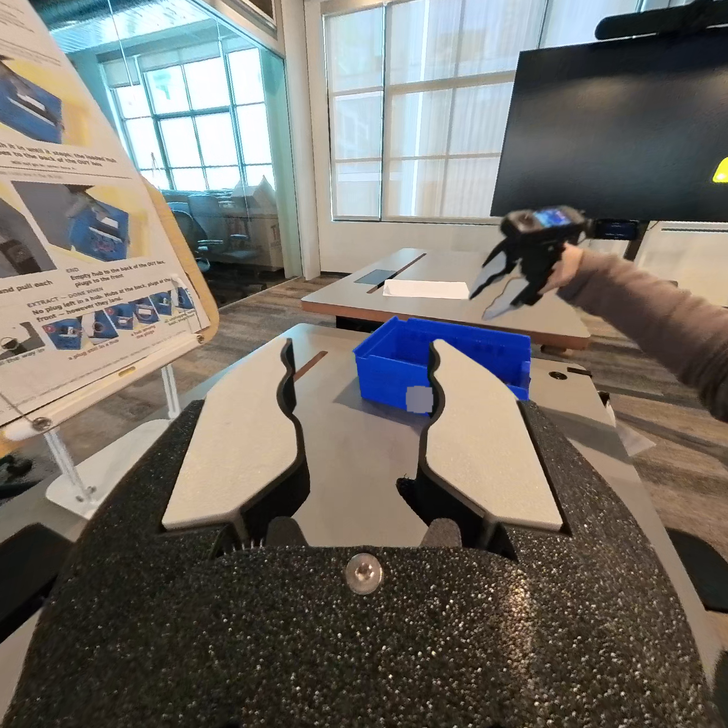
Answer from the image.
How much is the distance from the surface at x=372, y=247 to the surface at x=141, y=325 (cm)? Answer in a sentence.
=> The 3D distance between the surface at x=372, y=247 and the surface at x=141, y=325 comes to 419 centimeters.
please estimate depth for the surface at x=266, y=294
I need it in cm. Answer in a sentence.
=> Along the camera's viewing axis, the surface at x=266, y=294 is 373 centimeters out.
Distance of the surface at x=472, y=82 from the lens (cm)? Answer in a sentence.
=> The distance from the camera to the surface at x=472, y=82 is 320 centimeters.
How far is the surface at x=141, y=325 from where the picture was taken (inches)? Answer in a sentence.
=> In camera coordinates, the surface at x=141, y=325 has a depth of 15 inches.
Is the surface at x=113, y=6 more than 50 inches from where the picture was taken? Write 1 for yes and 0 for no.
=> 1
